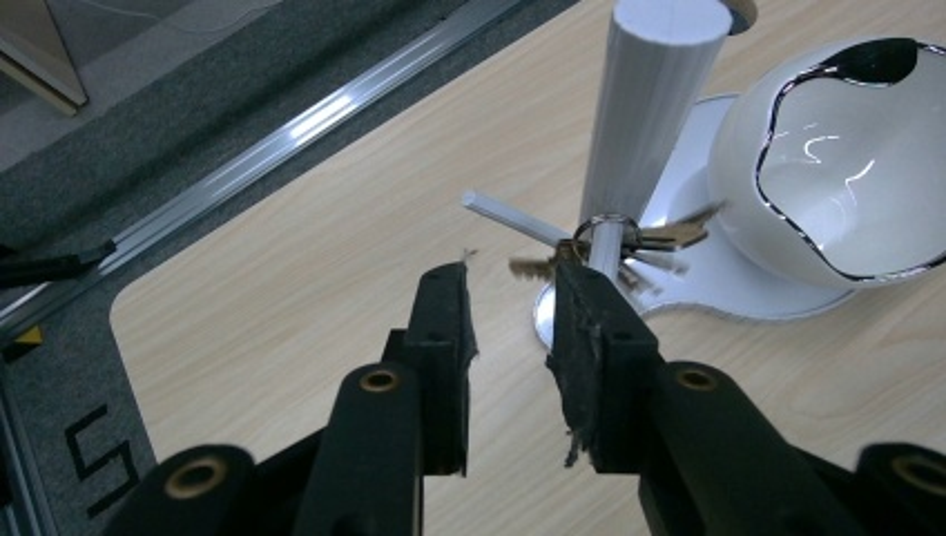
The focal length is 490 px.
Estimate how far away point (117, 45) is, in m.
1.368
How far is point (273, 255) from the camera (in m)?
0.380
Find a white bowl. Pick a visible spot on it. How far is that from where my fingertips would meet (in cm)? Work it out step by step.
Where the fingertips would meet: pixel (514, 300), depth ≈ 11.4 cm
White bowl: pixel (828, 159), depth ≈ 31.2 cm
Ahead = object depth − fingertip depth = 31.2 − 11.4 = 19.8 cm
Right of the fingertips ≈ 22.1 cm
Down from the fingertips ≈ -7.8 cm
Straight-line distance = √(ahead² + right² + down²) = √(19.8² + 22.1² + (-7.8)²) = 30.7 cm
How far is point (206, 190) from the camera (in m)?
1.144
